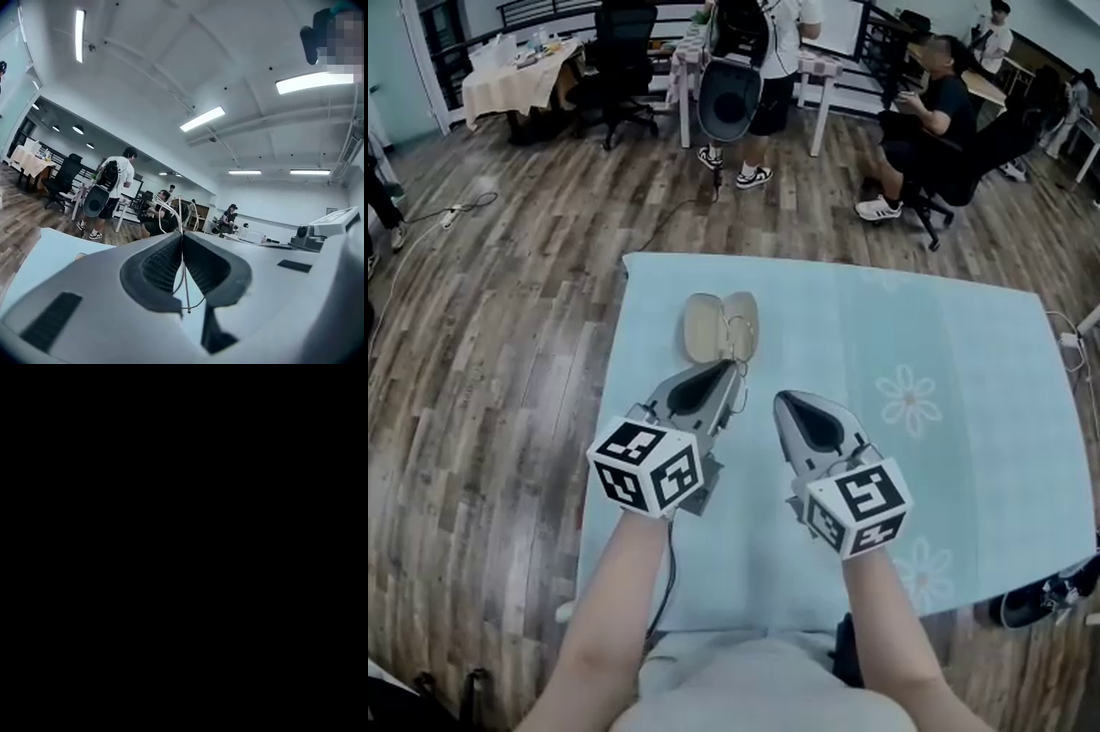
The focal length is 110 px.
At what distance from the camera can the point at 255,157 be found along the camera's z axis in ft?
11.549

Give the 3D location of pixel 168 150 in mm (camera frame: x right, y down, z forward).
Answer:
(-476, -1129, 3795)

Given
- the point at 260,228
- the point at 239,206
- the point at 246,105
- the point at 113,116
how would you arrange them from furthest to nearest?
the point at 239,206
the point at 260,228
the point at 113,116
the point at 246,105

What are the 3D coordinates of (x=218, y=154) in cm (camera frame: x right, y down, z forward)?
(150.5, -114.4, 429.8)

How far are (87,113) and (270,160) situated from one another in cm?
600.8

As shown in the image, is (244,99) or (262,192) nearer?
(244,99)

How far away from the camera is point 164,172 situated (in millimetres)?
5707

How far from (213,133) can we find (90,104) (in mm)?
3604

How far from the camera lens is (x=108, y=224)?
2.068 meters

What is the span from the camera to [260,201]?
401.7 centimetres

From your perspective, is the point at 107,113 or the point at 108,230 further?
the point at 107,113

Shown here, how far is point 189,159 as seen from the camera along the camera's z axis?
14.462ft

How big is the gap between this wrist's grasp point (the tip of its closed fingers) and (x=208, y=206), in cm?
593.4

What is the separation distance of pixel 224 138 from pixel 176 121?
1.757 meters

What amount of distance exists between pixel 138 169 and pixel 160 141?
2.706 meters

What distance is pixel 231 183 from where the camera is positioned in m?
5.276

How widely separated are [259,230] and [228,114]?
4438 mm

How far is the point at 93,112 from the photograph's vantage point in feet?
7.160

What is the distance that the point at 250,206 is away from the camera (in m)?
4.251

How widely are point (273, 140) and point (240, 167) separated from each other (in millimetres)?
2007

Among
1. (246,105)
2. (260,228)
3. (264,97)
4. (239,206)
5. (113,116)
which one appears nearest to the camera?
(264,97)

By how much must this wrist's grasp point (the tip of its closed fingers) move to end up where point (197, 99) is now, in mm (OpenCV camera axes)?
(411, -2257, 2307)

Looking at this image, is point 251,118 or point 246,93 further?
point 251,118

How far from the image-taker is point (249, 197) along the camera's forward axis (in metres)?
4.426

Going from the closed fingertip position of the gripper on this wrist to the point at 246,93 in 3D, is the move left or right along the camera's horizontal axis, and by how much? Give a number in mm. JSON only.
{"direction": "right", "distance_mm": 1440}

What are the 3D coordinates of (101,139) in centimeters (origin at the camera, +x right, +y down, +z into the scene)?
(-427.5, -224.1, 465.0)

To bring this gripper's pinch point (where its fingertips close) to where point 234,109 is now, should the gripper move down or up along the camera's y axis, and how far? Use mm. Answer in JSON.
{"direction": "up", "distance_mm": 1905}
